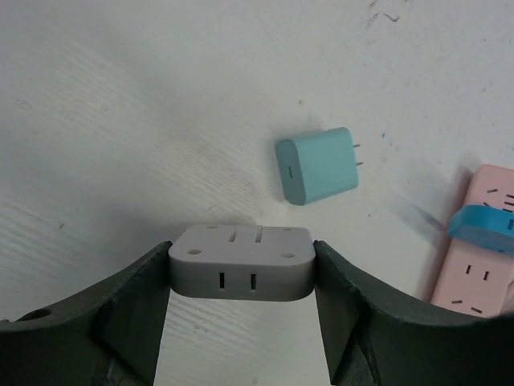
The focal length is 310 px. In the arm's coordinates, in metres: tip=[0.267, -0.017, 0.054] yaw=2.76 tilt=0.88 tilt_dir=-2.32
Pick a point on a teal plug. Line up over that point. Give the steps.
Teal plug: at (318, 165)
Going straight down, the gripper lands at: (244, 247)
Error right in the picture ≈ 0.054 m
Error up in the picture ≈ 0.041 m
Picture right, in the arm's axes = (cos(yaw), sin(yaw)) = (cos(2.76), sin(2.76)) = (-0.928, 0.372)
Picture up, in the arm's axes = (-sin(yaw), cos(yaw)) = (-0.372, -0.928)
Move = error right · picture right + error up · picture up = 0.054 · (-0.928, 0.372) + 0.041 · (-0.372, -0.928) = (-0.065, -0.018) m
Goal = tip + move = (0.267, -0.017) + (-0.065, -0.018) = (0.202, -0.035) m
Length of the move = √((-0.065)² + (-0.018)²) = 0.067 m
Lined up to begin with (within 0.02 m)? 0.067 ≥ 0.02, so no
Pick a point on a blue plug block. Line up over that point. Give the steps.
Blue plug block: at (486, 227)
Going straight down, the gripper lands at: (244, 247)
Error right in the picture ≈ 0.174 m
Error up in the picture ≈ 0.001 m
Picture right, in the arm's axes = (cos(yaw), sin(yaw)) = (cos(2.76), sin(2.76)) = (-0.928, 0.372)
Picture up, in the arm's axes = (-sin(yaw), cos(yaw)) = (-0.372, -0.928)
Move = error right · picture right + error up · picture up = 0.174 · (-0.928, 0.372) + 0.001 · (-0.372, -0.928) = (-0.162, 0.064) m
Goal = tip + move = (0.267, -0.017) + (-0.162, 0.064) = (0.105, 0.047) m
Length of the move = √((-0.162)² + 0.064²) = 0.174 m
Lined up to begin with (within 0.02 m)? 0.174 ≥ 0.02, so no
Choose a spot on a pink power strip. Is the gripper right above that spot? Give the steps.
Pink power strip: at (475, 277)
Going straight down, the gripper lands at: (244, 247)
Error right in the picture ≈ 0.215 m
Error up in the picture ≈ -0.047 m
Picture right, in the arm's axes = (cos(yaw), sin(yaw)) = (cos(2.76), sin(2.76)) = (-0.928, 0.372)
Picture up, in the arm's axes = (-sin(yaw), cos(yaw)) = (-0.372, -0.928)
Move = error right · picture right + error up · picture up = 0.215 · (-0.928, 0.372) + (-0.047) · (-0.372, -0.928) = (-0.182, 0.124) m
Goal = tip + move = (0.267, -0.017) + (-0.182, 0.124) = (0.085, 0.107) m
Length of the move = √((-0.182)² + 0.124²) = 0.220 m
Lined up (within 0.02 m)? 0.220 ≥ 0.02, so no
